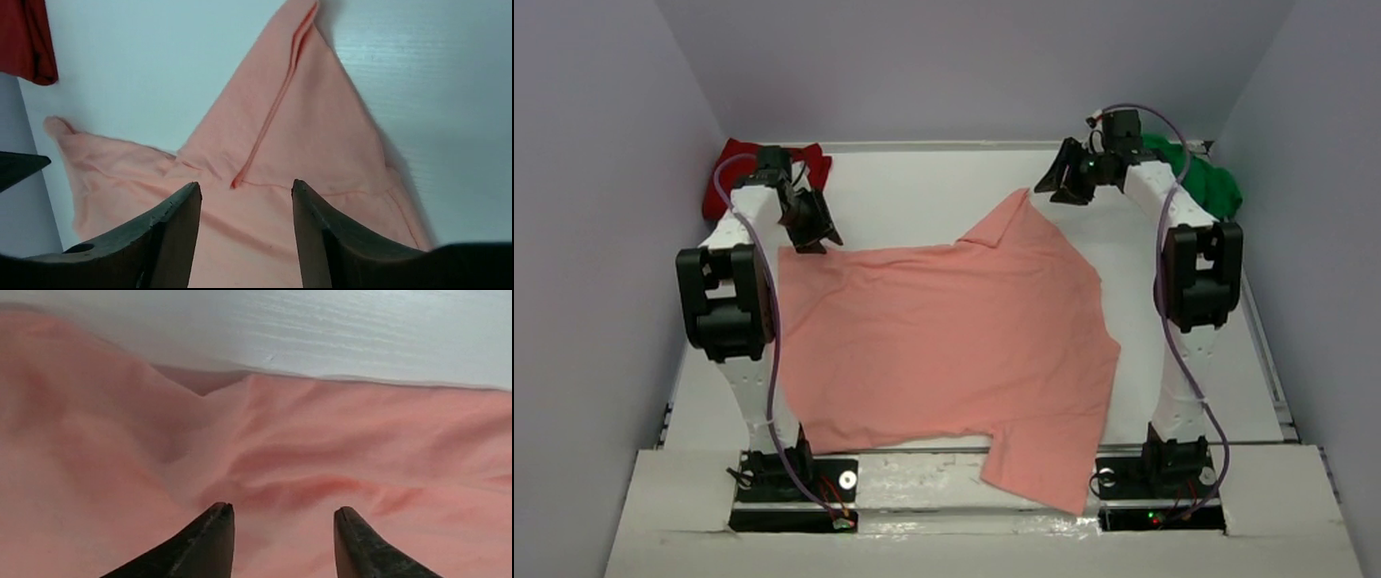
What is the forward (approach-axis) distance from the jaw tips to the pink cloth at 390,487 (centimeters)? No need to be exact. Number only. -> 6
Should the TCP slide left or right to align with the pink cloth at 390,487? -> right
